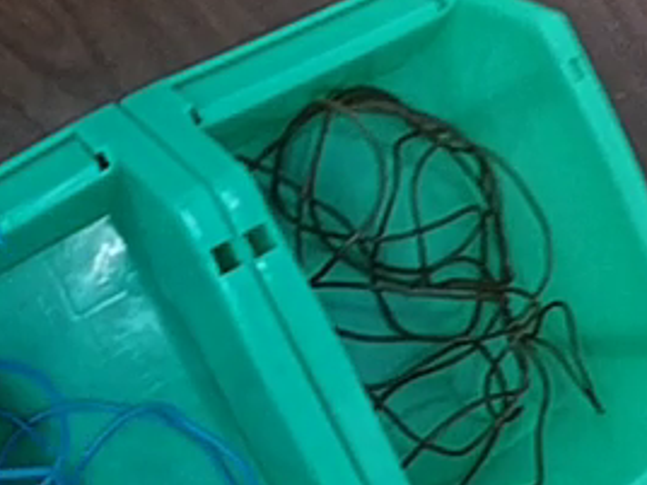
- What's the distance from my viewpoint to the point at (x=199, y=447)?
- 26.0 centimeters
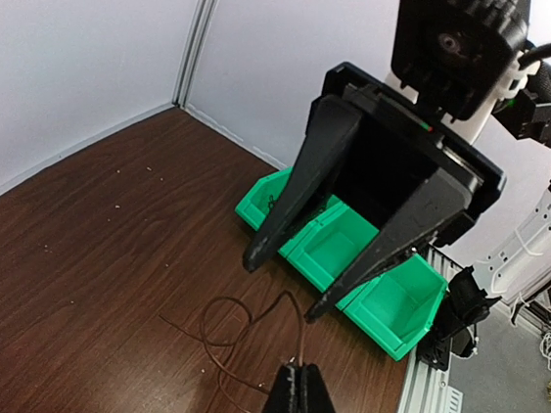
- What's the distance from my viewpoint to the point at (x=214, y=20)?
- 67.2 centimeters
